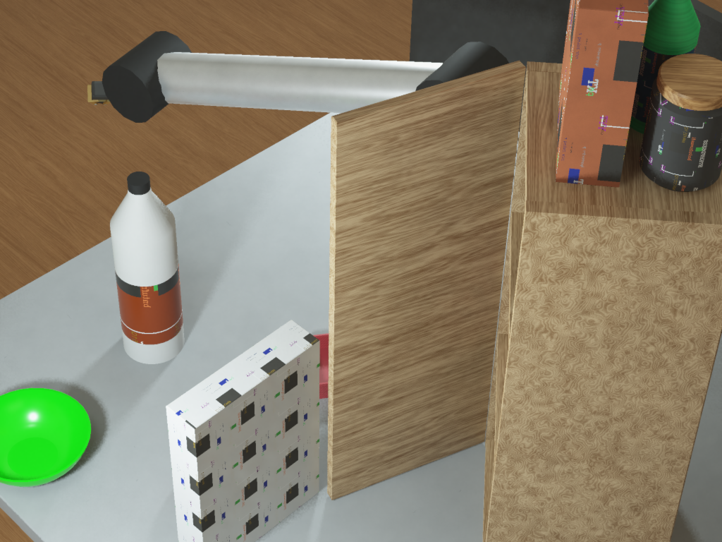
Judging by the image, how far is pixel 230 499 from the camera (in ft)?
6.648

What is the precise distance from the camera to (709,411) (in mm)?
2309

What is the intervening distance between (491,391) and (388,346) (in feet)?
0.705

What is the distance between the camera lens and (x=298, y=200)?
2.616m

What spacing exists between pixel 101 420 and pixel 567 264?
84.7 centimetres

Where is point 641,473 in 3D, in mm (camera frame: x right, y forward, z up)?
(325, 1903, -235)

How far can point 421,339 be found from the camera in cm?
204.4

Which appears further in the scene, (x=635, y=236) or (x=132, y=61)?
(x=132, y=61)

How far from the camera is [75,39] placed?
4284 millimetres

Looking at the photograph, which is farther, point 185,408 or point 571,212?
point 185,408

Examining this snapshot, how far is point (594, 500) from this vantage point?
6.373ft

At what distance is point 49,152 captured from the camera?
394.9 cm

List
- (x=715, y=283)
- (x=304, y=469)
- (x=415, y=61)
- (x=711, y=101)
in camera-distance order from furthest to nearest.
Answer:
(x=415, y=61) → (x=304, y=469) → (x=715, y=283) → (x=711, y=101)

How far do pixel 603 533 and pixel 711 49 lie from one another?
2.485 ft

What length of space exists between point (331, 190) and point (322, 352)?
0.595 metres

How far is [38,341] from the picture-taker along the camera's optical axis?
2.380 meters

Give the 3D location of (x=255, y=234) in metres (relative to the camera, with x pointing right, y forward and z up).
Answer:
(-0.164, 2.556, 0.057)

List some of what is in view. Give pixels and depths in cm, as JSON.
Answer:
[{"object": "jar", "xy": [684, 124], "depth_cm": 160.3}, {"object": "bottle", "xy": [147, 274], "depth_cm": 223.0}]
